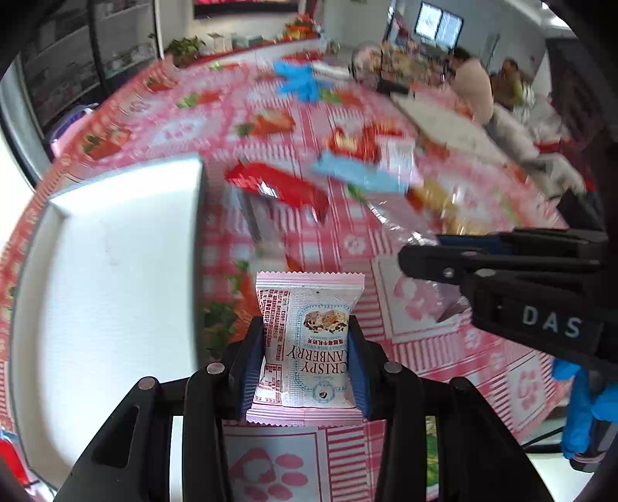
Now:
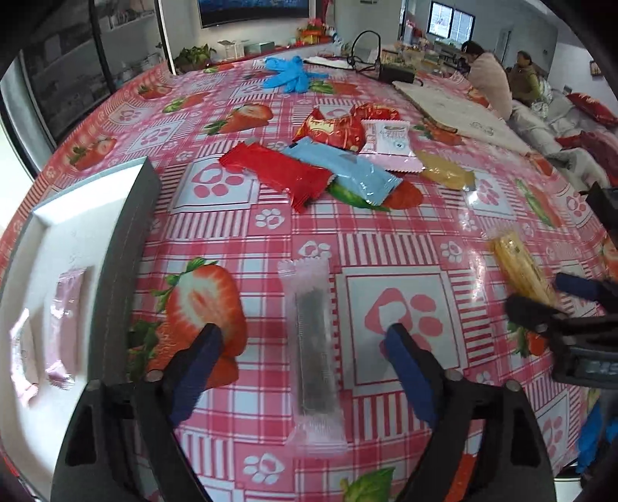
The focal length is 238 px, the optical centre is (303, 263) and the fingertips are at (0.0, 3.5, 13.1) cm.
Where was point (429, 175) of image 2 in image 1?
[428, 189]
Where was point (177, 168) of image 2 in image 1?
[216, 165]
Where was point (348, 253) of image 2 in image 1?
[377, 245]
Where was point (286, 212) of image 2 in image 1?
[328, 213]
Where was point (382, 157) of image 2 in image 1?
[394, 172]
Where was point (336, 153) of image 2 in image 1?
[359, 167]
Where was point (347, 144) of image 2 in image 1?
[366, 159]
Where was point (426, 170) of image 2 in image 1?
[426, 185]
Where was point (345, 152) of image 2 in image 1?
[366, 166]
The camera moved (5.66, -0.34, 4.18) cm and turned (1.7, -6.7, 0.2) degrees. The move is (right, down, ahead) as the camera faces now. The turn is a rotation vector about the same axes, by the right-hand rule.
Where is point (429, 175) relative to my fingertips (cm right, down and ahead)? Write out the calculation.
Match in image 1: (428, 189)
Lens distortion: too large to triangulate
Estimated depth ≈ 17.2 cm
Right of the camera ≈ 10.8 cm
Down from the camera ≈ -7.5 cm
Offset = (right, down, depth) − fingertips = (10.8, -7.5, 17.2) − (0.0, 3.5, 13.1) = (10.8, -11.0, 4.1) cm
If I closed now, would that point be between the fingertips? no
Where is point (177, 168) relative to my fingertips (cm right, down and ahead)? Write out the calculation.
Match in image 1: (216, 165)
Lens distortion: too large to triangulate
Estimated depth ≈ 18.9 cm
Right of the camera ≈ -12.0 cm
Down from the camera ≈ -9.0 cm
Offset = (right, down, depth) − fingertips = (-12.0, -9.0, 18.9) − (0.0, 3.5, 13.1) = (-12.0, -12.5, 5.8) cm
If I closed now, would that point be between the fingertips? no
